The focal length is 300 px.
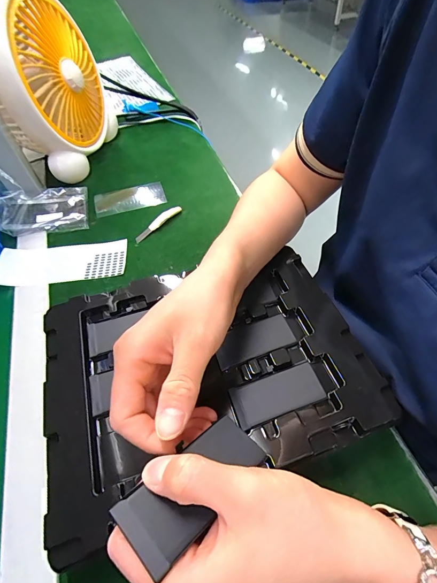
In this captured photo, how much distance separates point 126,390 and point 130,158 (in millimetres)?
510

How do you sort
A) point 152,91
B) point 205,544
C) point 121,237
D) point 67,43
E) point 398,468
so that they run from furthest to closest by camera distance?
point 152,91
point 67,43
point 121,237
point 398,468
point 205,544

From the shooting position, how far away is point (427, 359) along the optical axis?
198mm

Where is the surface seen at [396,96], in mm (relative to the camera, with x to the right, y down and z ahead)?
(128, -139, 211)

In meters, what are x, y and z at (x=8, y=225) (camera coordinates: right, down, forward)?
(-0.285, -0.088, 0.445)

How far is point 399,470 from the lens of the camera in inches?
9.53

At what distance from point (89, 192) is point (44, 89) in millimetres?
138

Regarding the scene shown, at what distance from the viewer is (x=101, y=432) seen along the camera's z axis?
24.6 cm

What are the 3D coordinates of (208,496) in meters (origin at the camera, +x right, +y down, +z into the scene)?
(-0.004, 0.095, 0.135)

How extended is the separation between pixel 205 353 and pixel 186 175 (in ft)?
1.401

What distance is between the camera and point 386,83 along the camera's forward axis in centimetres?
21.6

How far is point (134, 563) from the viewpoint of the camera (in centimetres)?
13.0

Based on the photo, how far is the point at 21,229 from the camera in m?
0.450

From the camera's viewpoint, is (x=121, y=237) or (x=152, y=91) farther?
(x=152, y=91)

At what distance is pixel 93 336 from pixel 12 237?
24.7 centimetres

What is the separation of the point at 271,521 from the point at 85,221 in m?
0.456

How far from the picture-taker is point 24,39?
1.418 feet

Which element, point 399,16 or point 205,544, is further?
point 399,16

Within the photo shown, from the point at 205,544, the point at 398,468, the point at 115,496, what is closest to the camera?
the point at 205,544

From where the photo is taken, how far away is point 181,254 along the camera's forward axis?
0.421m

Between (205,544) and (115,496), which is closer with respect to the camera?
(205,544)

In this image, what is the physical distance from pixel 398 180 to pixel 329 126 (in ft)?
0.327

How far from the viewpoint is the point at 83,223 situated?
47.0 centimetres
